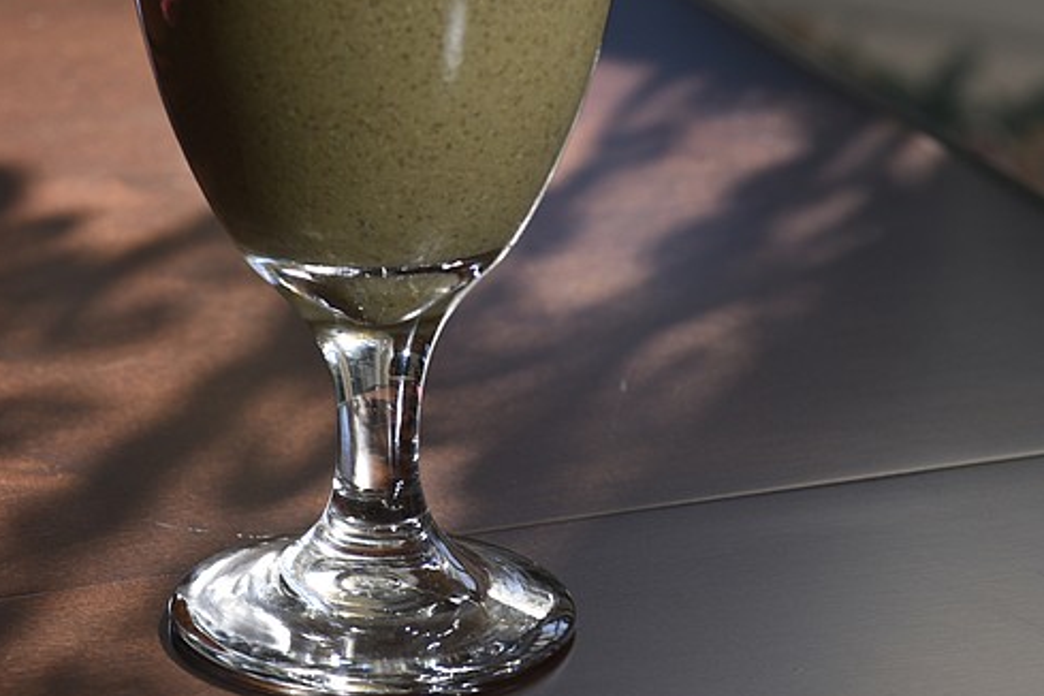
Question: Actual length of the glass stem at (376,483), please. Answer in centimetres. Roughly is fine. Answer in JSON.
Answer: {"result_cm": 5}

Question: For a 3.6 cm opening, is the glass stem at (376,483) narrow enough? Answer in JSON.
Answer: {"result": true}

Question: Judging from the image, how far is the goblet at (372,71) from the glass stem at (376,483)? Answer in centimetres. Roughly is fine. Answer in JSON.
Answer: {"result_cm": 8}

